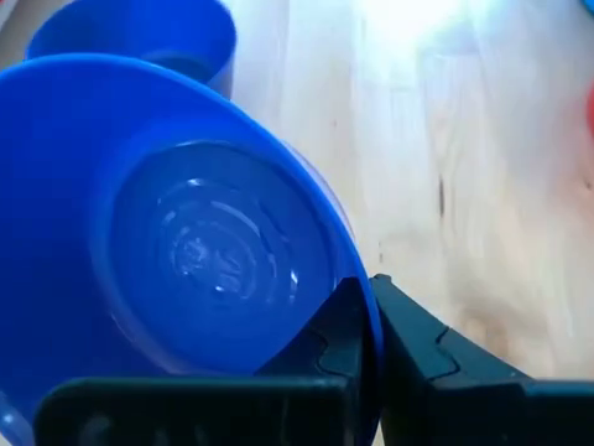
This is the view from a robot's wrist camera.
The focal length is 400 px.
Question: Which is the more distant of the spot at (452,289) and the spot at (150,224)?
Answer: the spot at (452,289)

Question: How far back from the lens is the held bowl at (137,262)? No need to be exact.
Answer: 14 centimeters

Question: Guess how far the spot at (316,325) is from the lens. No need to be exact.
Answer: 7 centimeters

